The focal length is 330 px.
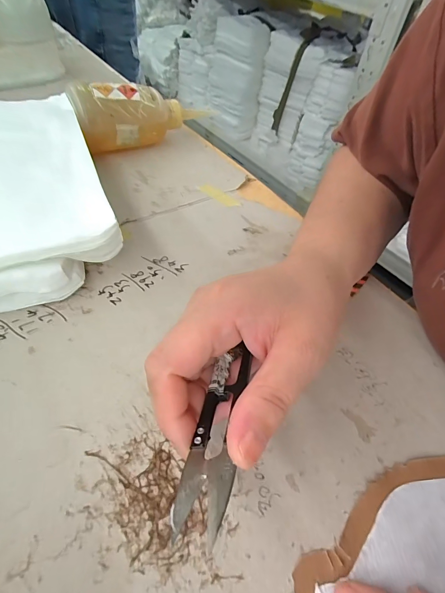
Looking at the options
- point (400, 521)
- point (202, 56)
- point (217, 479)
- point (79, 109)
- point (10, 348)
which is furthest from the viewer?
point (202, 56)

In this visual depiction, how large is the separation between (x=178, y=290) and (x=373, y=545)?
0.603ft

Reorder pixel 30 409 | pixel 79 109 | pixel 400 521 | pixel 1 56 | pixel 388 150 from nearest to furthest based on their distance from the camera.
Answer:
pixel 400 521
pixel 30 409
pixel 388 150
pixel 79 109
pixel 1 56

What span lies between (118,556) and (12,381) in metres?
0.111

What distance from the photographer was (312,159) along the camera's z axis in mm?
1346

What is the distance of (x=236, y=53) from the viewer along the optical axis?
151.1 cm

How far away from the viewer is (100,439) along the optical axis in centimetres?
17.7

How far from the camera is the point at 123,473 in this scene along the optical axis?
0.167m

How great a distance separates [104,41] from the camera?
0.749 meters

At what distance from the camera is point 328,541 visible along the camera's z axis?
155mm

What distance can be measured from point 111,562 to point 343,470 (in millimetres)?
120

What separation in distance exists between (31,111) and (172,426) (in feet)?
1.097

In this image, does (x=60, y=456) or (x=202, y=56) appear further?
(x=202, y=56)

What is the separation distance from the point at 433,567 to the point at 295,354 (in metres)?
0.116

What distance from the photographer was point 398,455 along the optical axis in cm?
18.3

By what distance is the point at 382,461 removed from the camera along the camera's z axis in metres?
0.181

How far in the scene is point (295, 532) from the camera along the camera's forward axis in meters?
0.157

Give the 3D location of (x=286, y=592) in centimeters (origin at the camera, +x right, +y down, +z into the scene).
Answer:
(2.8, 12.7, 14.3)

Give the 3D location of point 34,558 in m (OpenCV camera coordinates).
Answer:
(-0.081, 0.113, 0.143)

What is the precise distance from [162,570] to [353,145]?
1.062 feet

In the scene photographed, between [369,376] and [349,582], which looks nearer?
[349,582]

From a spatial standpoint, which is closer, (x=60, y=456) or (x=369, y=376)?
(x=60, y=456)

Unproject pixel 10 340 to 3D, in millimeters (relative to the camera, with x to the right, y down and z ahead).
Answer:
(-134, 28, 209)
